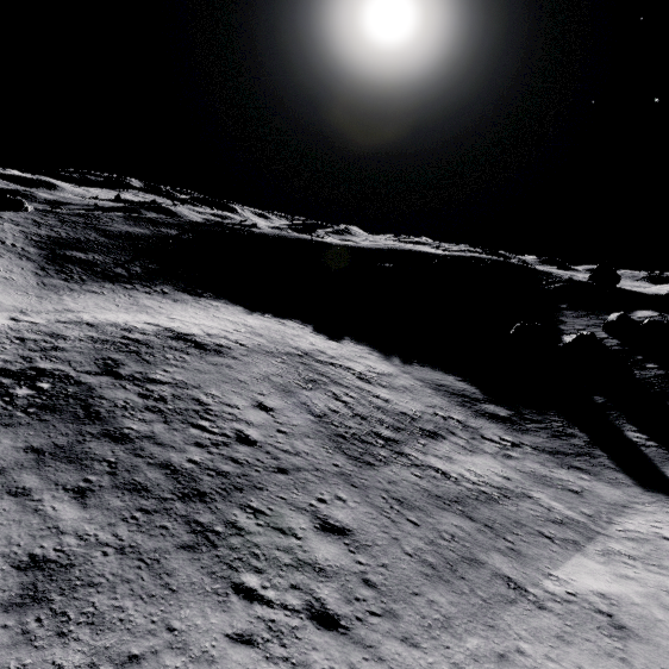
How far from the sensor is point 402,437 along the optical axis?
20.4 meters

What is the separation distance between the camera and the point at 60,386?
1775cm

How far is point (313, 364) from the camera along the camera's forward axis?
1055 inches

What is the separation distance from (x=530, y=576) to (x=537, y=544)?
1.89m

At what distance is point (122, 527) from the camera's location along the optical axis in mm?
11642

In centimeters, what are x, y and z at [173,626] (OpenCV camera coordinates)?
(-393, 709, 938)

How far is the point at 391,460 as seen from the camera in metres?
18.1

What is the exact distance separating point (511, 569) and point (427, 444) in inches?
283

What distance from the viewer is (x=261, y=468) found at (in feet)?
50.8

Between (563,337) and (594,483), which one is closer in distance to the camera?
(594,483)

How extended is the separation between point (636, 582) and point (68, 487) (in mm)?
19686

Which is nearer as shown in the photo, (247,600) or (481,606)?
(247,600)

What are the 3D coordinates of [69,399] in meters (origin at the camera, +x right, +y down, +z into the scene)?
(-11.98, 2.93, 16.95)

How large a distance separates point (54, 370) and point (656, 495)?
98.6ft

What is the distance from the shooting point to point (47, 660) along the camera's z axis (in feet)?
26.9

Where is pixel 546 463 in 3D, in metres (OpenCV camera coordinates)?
(11.25, 6.84, 20.84)

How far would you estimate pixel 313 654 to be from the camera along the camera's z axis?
31.3 ft

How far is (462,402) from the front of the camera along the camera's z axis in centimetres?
2677

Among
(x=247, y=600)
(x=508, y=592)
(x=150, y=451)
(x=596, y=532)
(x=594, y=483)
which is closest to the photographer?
(x=247, y=600)

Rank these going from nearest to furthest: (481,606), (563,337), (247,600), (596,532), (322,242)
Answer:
1. (247,600)
2. (481,606)
3. (596,532)
4. (563,337)
5. (322,242)

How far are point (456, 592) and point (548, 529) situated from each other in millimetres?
6259

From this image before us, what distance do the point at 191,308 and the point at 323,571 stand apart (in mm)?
28437

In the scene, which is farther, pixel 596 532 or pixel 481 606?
pixel 596 532
